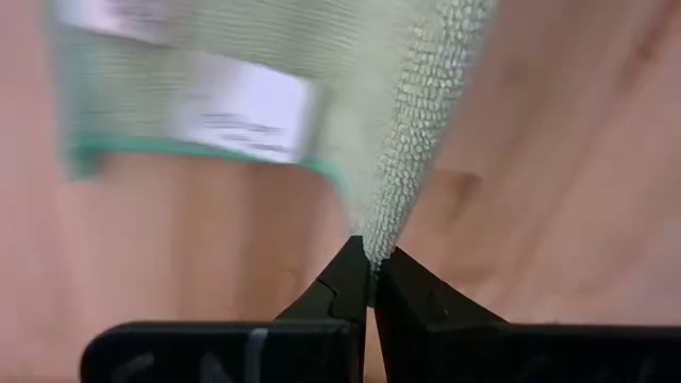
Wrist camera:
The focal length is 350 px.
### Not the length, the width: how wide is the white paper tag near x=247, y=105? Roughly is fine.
Approx. 5 centimeters.

